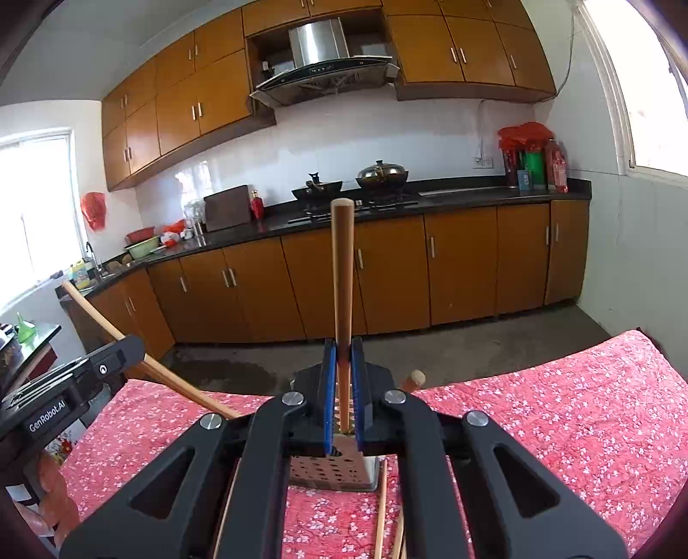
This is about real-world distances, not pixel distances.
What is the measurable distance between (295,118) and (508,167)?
1.55m

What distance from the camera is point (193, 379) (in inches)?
56.84

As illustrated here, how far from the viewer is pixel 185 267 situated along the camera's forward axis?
1510 mm

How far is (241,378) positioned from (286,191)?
1.31 m

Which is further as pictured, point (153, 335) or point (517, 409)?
point (153, 335)

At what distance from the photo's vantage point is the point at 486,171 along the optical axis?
1612 millimetres

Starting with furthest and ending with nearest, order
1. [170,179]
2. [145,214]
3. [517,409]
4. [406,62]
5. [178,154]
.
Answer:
[145,214]
[170,179]
[178,154]
[406,62]
[517,409]

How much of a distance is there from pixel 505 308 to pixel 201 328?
202.8cm

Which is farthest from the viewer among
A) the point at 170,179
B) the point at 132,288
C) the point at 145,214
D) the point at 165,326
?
the point at 145,214

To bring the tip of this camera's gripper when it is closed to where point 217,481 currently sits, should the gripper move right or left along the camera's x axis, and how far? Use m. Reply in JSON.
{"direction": "left", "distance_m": 0.032}

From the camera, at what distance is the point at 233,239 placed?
141.4 centimetres

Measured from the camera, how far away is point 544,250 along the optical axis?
48.20 inches

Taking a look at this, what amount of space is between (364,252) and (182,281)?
3.992 feet

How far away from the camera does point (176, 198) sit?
1945 millimetres

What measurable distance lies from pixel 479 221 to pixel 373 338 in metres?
0.92

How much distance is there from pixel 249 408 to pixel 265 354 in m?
1.31

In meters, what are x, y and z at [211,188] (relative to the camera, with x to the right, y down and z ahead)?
(-1.071, -0.736, 1.884)

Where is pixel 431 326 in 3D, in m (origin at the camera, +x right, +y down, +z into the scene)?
(0.536, 0.286, 1.548)

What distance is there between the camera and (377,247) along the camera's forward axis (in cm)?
134.2

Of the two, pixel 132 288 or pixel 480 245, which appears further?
pixel 132 288

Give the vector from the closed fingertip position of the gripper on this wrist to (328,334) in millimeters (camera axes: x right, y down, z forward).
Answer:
(-93, 297, 1453)

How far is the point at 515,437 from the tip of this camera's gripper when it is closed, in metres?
0.31

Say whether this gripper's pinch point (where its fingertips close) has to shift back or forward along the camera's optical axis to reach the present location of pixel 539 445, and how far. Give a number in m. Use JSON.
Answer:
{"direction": "forward", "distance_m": 0.093}

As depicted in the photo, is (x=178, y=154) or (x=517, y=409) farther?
(x=178, y=154)

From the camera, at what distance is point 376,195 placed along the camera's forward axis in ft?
4.90

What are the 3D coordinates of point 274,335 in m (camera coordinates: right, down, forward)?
(-0.436, 0.355, 1.629)

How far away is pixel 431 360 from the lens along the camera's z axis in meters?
1.30
